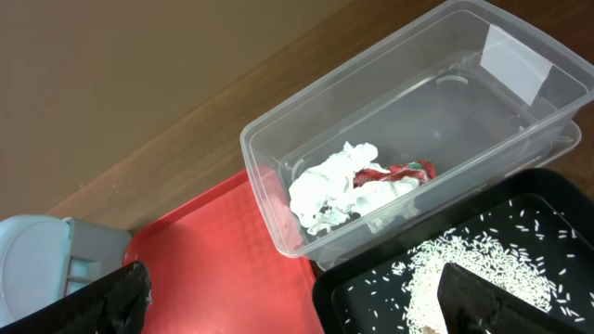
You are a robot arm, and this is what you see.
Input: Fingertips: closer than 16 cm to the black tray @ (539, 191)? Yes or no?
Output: no
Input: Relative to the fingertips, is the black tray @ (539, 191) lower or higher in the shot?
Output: higher
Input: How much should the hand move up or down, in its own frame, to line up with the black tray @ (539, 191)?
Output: down by 7.9 cm
